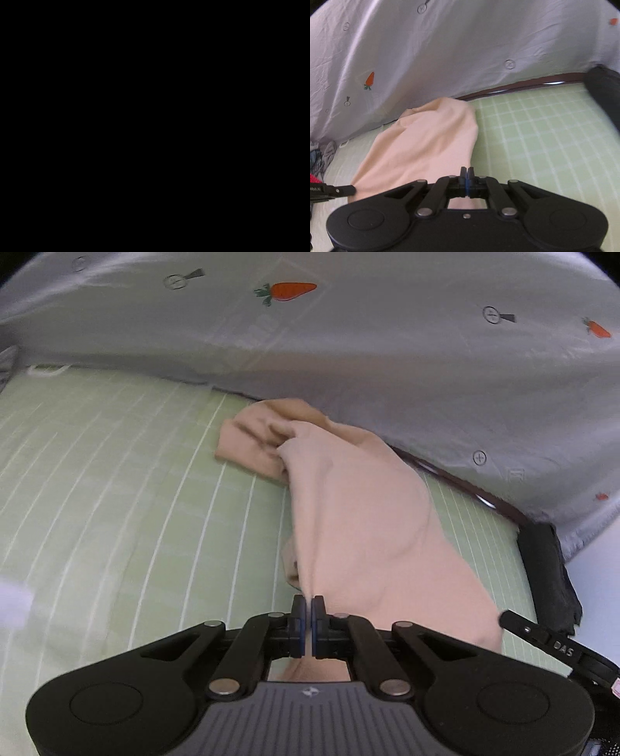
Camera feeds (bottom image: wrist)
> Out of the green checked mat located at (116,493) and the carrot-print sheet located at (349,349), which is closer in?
green checked mat
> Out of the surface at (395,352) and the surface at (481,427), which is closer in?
surface at (395,352)
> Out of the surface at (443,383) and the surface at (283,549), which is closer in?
surface at (283,549)
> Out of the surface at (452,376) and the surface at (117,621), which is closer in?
surface at (117,621)
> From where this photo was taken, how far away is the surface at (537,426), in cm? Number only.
36.8
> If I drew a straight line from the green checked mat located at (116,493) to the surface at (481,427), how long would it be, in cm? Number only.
53.3
